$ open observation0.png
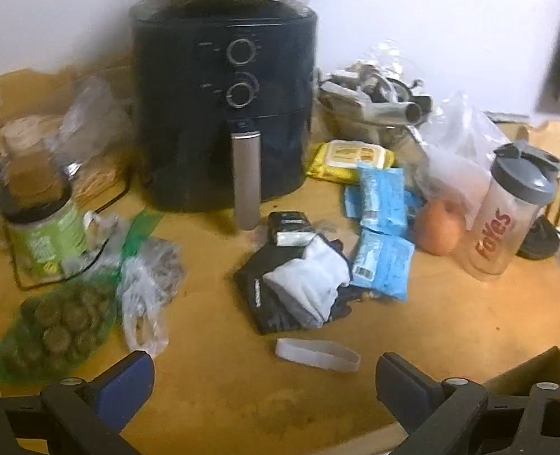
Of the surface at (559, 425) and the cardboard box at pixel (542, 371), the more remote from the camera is the cardboard box at pixel (542, 371).
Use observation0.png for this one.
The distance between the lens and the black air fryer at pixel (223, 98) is 46 cm.
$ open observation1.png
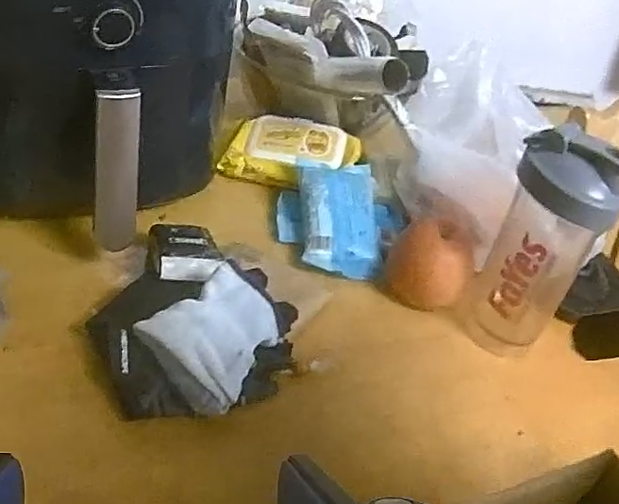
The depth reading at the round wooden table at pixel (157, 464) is 41 cm.
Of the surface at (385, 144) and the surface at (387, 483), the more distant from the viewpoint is the surface at (385, 144).
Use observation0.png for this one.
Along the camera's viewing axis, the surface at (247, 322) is 44 cm out.
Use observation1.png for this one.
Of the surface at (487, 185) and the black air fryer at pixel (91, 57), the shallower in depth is the black air fryer at pixel (91, 57).
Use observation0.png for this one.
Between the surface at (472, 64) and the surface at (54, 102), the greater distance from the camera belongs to the surface at (472, 64).
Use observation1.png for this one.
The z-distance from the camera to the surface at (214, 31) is 52 cm.
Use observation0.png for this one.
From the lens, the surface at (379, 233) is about 55 cm away.
